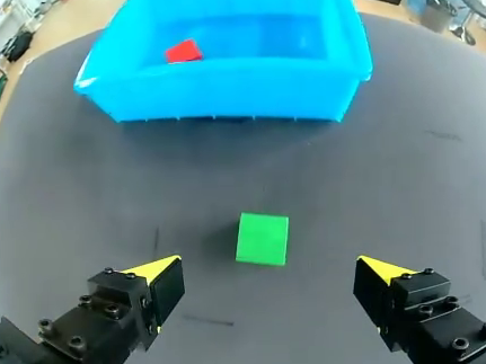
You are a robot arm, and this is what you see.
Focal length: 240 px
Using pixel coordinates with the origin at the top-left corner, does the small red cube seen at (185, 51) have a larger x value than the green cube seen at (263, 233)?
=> no
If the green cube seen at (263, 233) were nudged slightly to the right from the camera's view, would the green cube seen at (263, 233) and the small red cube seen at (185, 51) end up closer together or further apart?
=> further apart
